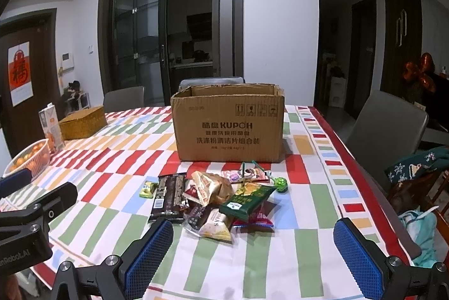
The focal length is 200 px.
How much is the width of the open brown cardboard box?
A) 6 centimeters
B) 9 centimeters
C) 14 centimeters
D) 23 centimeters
D)
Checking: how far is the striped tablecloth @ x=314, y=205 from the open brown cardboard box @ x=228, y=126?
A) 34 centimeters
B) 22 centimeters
B)
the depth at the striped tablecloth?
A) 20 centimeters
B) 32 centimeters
B)
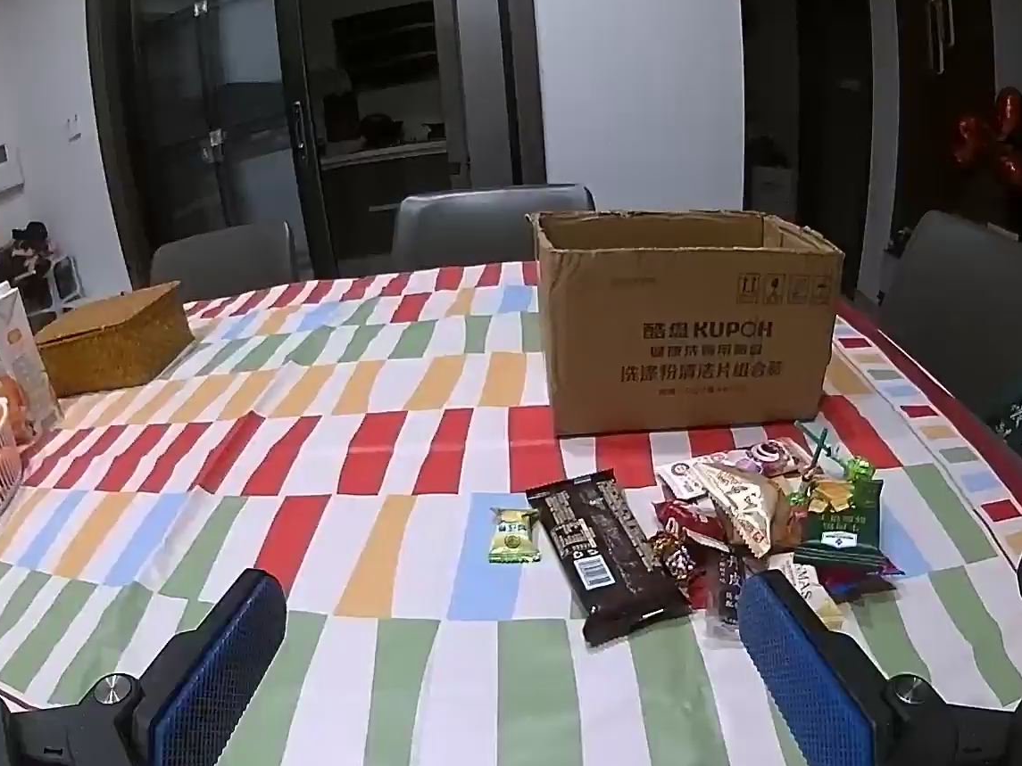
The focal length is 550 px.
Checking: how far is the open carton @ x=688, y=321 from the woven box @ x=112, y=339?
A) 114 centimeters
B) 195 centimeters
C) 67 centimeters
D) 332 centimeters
C)
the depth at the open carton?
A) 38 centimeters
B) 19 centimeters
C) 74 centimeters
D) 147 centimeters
A)
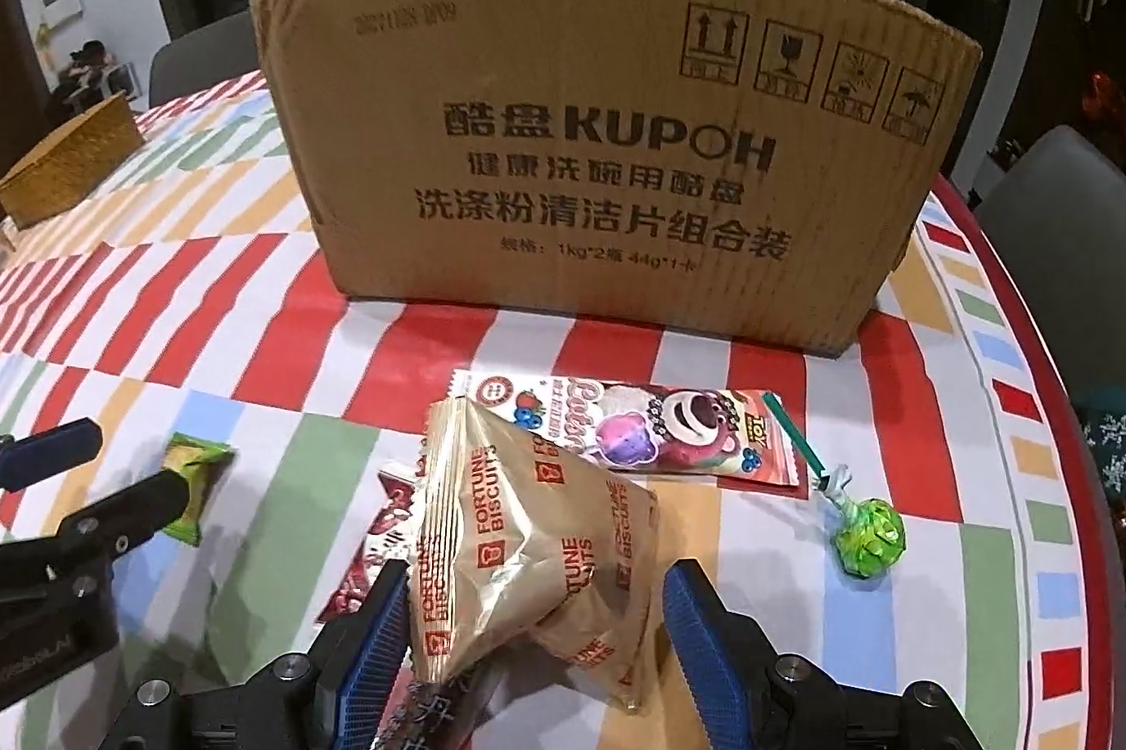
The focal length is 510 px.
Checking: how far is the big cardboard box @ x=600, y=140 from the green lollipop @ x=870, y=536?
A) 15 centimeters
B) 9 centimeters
A)
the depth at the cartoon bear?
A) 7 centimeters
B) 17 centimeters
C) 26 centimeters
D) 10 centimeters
B)
